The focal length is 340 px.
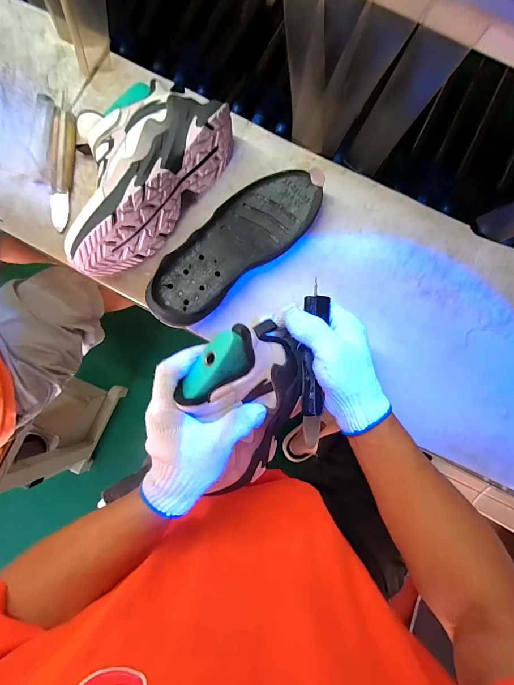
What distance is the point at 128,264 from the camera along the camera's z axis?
1.424 ft

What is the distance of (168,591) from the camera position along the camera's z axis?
30.0cm

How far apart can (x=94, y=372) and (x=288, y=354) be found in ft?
2.774

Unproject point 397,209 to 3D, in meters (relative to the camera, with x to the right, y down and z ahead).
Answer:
(0.190, -0.180, 0.461)

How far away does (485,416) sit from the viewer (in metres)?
0.442

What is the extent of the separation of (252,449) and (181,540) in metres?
0.128

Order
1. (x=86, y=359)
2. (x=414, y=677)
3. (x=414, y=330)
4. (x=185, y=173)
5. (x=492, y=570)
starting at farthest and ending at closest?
1. (x=86, y=359)
2. (x=414, y=330)
3. (x=185, y=173)
4. (x=492, y=570)
5. (x=414, y=677)

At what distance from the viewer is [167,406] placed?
1.078ft

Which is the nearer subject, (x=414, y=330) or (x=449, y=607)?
(x=449, y=607)

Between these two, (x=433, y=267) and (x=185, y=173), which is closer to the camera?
(x=185, y=173)

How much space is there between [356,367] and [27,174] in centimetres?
48.4

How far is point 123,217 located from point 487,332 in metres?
0.473

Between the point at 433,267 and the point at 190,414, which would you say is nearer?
the point at 190,414

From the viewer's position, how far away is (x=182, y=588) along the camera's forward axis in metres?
0.306

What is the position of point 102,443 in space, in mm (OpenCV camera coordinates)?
(-512, 336, 1132)

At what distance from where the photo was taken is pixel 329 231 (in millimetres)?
461

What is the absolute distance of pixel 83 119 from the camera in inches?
16.17

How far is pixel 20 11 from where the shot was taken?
1.607 ft

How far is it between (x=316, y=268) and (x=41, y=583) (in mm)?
459

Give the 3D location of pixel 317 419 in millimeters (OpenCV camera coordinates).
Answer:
(67, 85, 378)

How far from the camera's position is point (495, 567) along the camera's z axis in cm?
31.6

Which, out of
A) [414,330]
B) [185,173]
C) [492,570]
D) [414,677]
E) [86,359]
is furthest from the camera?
[86,359]

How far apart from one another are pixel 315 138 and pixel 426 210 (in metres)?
0.179
